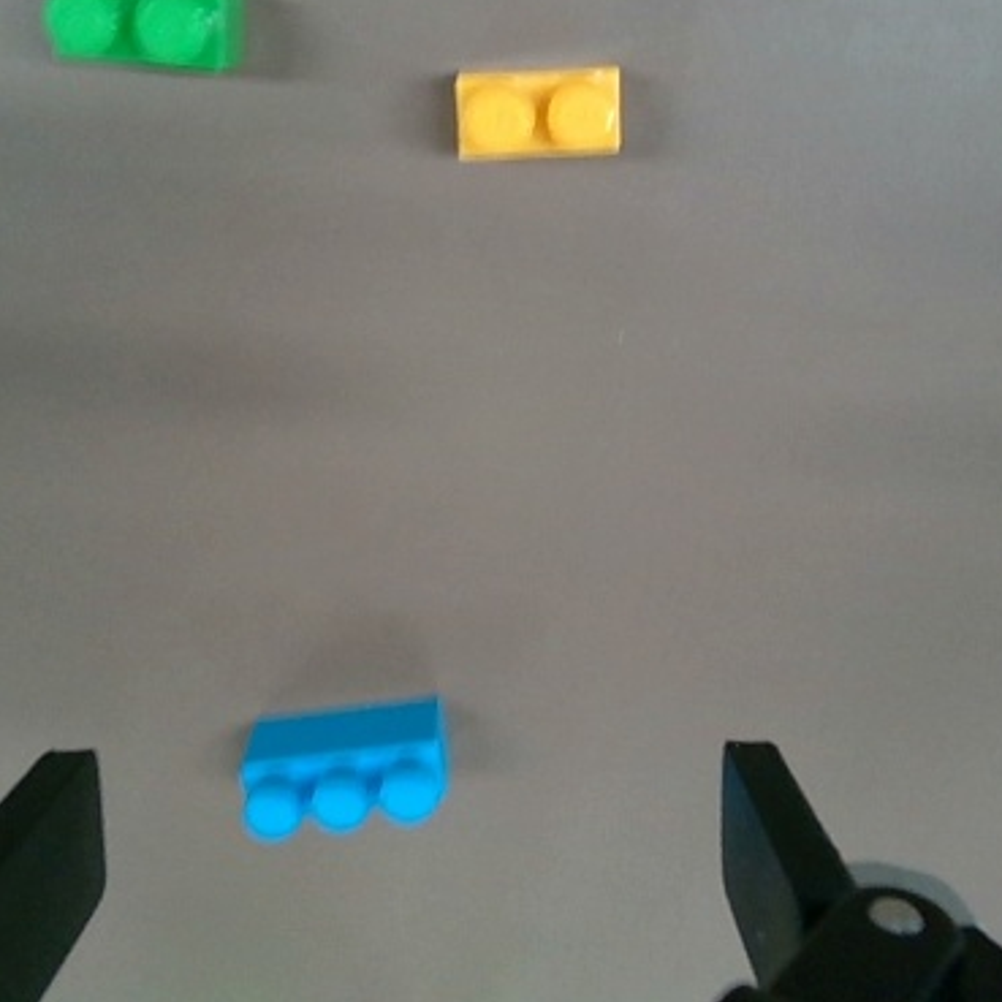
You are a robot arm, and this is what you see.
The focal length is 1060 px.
Would cropping away the left half of this picture keep the green brick at <104, 17> in view? Format: JSON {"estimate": "no"}
Is the list [the green brick at <104, 17>, the yellow block at <514, 112>] already sorted by image x from largest to smallest, with x growing rightward? Format: JSON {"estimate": "no"}
